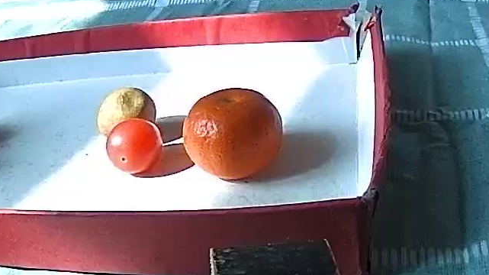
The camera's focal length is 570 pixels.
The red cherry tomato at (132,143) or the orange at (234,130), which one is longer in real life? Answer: The orange.
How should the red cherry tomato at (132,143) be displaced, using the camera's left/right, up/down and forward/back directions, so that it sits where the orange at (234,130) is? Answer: Right: 0.048 metres, up: 0.005 metres, back: 0.015 metres.
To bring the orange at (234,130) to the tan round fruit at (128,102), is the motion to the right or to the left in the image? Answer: Left.
